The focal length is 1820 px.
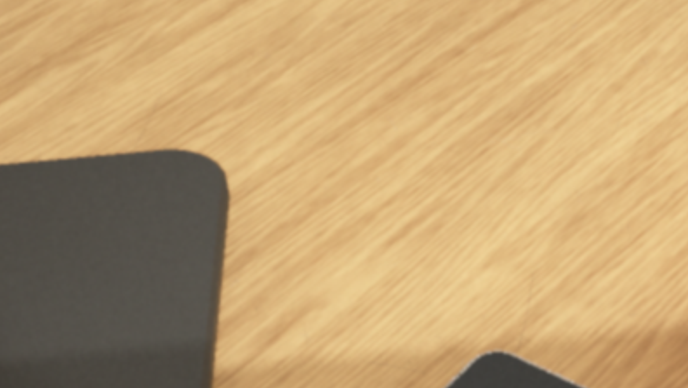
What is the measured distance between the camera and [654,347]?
2.003ft

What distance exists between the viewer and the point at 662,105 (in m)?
0.716

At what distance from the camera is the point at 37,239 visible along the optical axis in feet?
2.238

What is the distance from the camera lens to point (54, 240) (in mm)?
680

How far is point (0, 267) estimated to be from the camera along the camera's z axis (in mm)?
672
